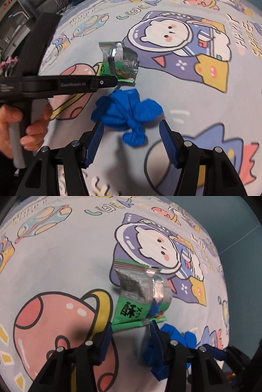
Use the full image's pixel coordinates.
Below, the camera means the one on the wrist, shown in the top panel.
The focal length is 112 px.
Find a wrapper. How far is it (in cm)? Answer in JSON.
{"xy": [119, 60], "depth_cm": 16.9}
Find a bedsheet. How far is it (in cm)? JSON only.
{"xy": [186, 102], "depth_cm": 15.3}
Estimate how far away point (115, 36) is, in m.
0.277
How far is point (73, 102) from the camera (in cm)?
20.7
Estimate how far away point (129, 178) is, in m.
0.122
